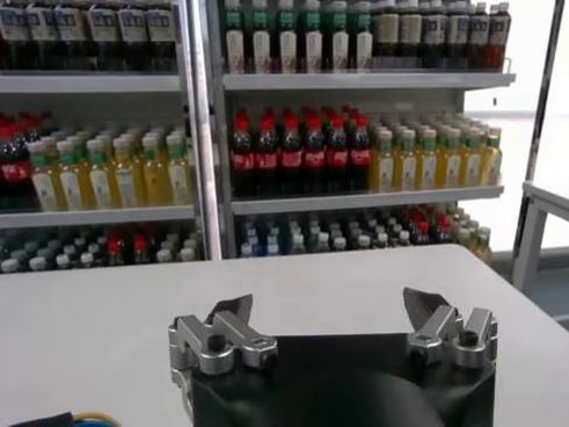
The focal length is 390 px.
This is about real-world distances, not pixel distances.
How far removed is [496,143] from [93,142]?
3.970 feet

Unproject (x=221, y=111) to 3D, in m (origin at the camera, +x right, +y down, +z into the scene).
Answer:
(-0.169, -0.278, 1.080)

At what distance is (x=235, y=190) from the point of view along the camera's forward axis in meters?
1.172

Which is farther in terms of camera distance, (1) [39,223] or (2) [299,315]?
(1) [39,223]

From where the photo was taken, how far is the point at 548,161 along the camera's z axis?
1.866m

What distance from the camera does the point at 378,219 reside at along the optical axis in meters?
1.382

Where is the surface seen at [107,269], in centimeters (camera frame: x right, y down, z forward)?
(-27.7, 8.9, 63.1)

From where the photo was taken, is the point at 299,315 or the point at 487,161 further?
the point at 487,161

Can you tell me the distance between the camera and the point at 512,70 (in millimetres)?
1146

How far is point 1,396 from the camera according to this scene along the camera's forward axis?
0.396 metres

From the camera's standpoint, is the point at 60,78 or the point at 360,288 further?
the point at 60,78

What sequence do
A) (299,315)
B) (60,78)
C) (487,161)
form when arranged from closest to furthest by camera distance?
1. (299,315)
2. (60,78)
3. (487,161)

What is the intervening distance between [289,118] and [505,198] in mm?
1291

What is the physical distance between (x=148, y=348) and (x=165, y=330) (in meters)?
0.034

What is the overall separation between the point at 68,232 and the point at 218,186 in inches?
25.01

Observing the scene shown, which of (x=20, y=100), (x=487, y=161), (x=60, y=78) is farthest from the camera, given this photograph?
(x=20, y=100)

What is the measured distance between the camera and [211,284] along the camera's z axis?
574 millimetres

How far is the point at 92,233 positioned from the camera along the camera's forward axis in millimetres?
1370

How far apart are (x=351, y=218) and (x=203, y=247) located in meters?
0.558

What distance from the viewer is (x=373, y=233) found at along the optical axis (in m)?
1.297

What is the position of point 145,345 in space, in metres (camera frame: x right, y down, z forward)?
(-0.158, 0.151, 0.454)

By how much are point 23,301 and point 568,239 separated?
2528 mm

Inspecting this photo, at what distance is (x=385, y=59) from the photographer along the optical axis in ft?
3.651
